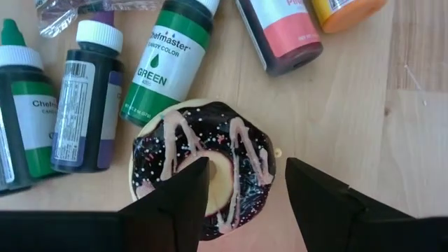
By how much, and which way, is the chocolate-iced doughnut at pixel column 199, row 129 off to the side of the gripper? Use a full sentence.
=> The off-center distance of the chocolate-iced doughnut from the gripper centerline is 0.022 m to the left.
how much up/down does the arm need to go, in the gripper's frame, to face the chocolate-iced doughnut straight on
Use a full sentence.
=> In the wrist view, the vertical jog that puts the tool tip in line with the chocolate-iced doughnut is 0.018 m up.
